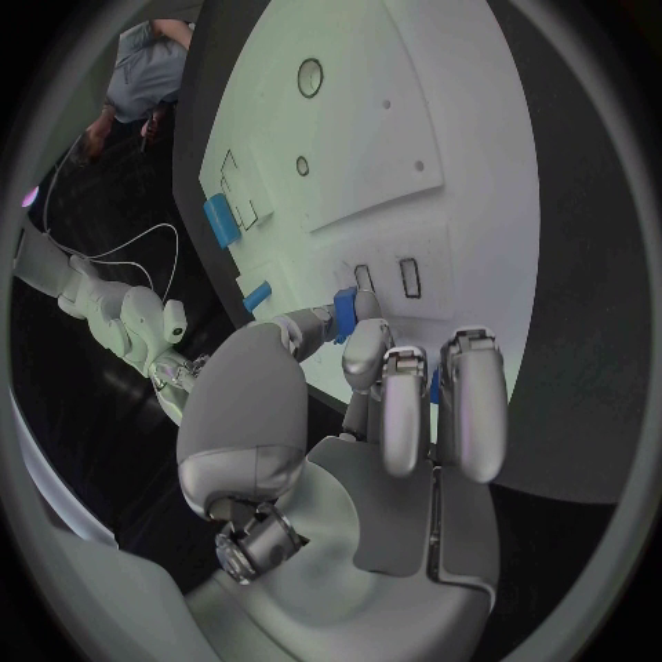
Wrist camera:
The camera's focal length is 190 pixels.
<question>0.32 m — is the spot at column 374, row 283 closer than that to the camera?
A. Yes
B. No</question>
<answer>A</answer>
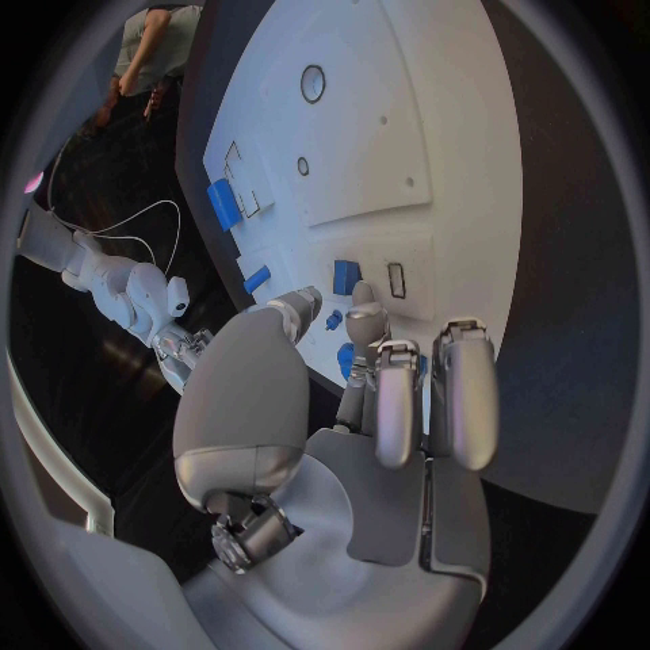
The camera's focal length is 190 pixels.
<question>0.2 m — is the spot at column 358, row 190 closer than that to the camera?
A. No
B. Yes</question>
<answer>B</answer>
